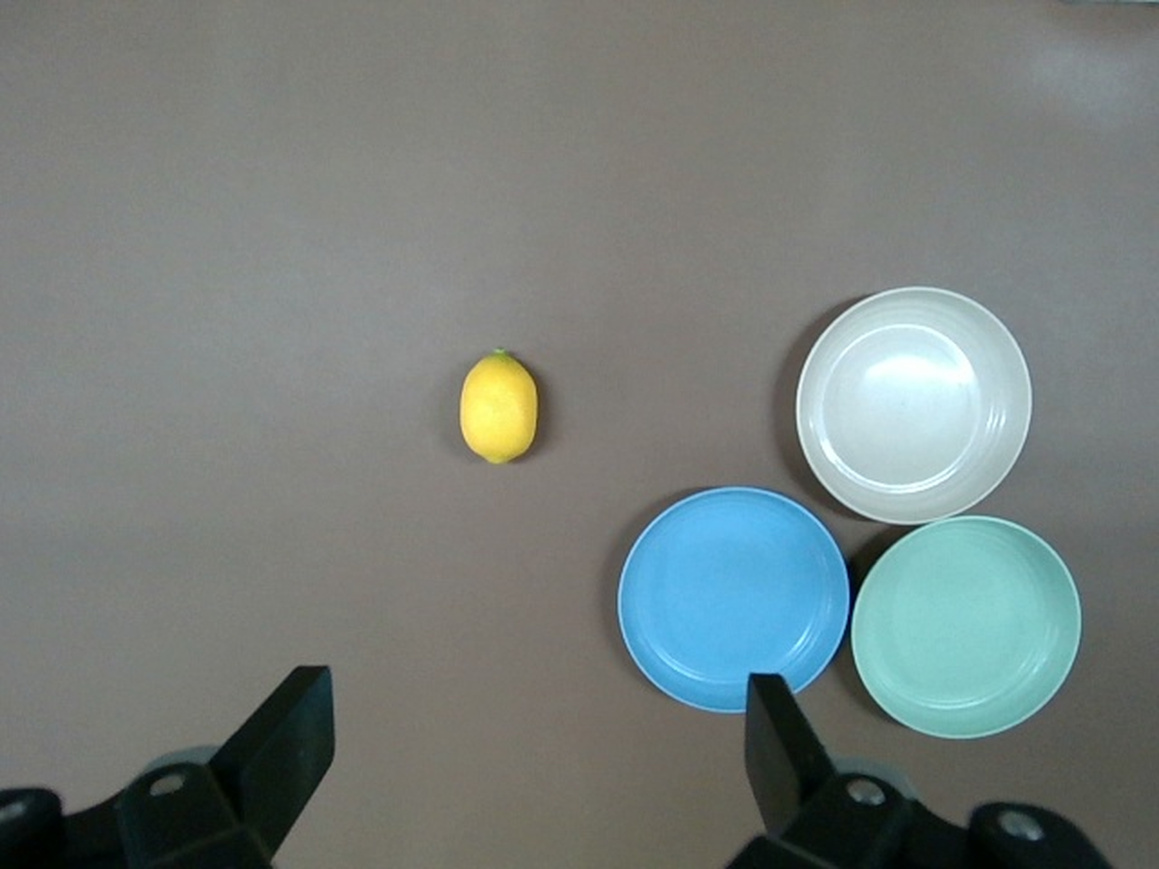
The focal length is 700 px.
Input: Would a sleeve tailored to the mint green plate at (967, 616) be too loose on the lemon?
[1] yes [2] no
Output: 1
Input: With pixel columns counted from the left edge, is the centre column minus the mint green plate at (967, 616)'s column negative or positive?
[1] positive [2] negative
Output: 2
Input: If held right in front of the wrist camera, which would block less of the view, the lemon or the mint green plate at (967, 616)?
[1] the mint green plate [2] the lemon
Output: 2
